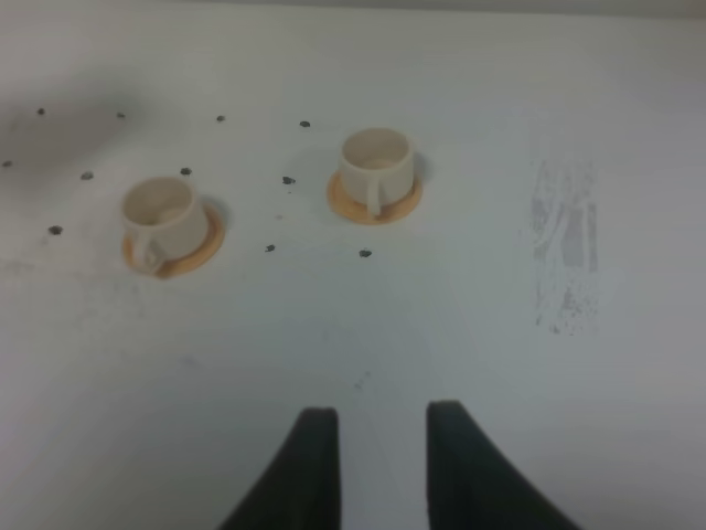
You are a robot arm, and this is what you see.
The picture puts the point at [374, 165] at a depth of 40.7cm.
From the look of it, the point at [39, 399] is 32.4cm from the camera.
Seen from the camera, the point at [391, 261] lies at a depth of 37.1cm.
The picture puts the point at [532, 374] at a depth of 31.7cm.
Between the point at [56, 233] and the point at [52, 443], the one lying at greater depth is the point at [56, 233].
